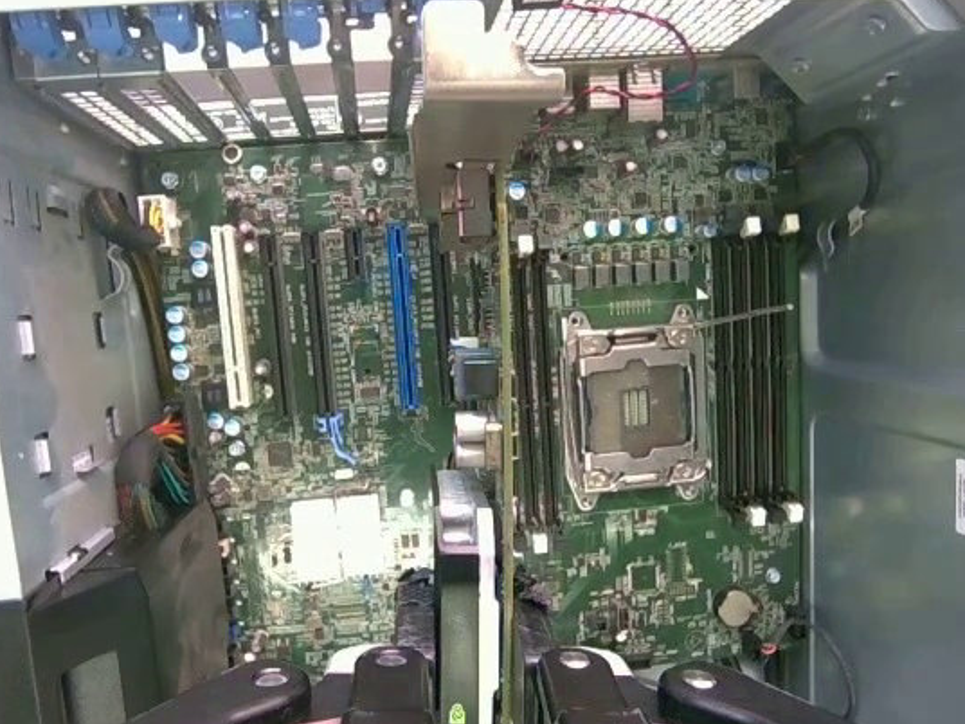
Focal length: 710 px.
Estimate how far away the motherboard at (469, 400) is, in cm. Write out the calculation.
True span ~ 31.1 cm
Edge pixels: (193, 442), (796, 352)
Span in pixels = sqrt((796 - 193)**2 + (442 - 352)**2) = 610 px
Distance = focal length * true span / span in pixels = 710 * 31.1 / 610 = 36.2 cm
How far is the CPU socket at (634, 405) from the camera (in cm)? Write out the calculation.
True span ~ 8.3 cm
Edge pixels: (630, 328), (639, 488)
Span in pixels = sqrt((639 - 630)**2 + (488 - 328)**2) = 160 px
Distance = focal length * true span / span in pixels = 710 * 8.3 / 160 = 36.8 cm
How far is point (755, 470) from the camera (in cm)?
37.4
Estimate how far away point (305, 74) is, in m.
0.248
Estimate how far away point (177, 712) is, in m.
0.092
